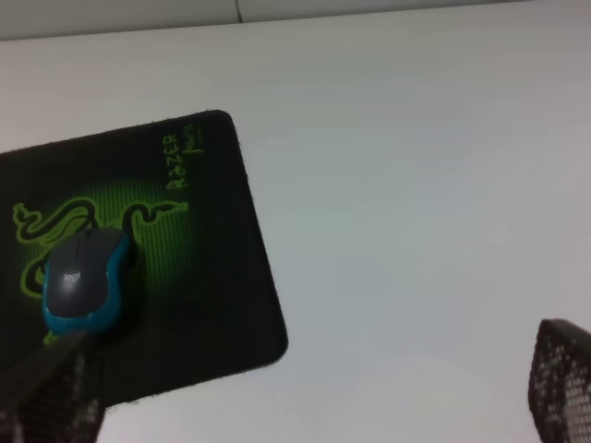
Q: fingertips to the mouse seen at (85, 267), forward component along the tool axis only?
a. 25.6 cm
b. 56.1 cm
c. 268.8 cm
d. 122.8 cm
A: a
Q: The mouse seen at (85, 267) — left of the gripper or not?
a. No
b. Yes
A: b
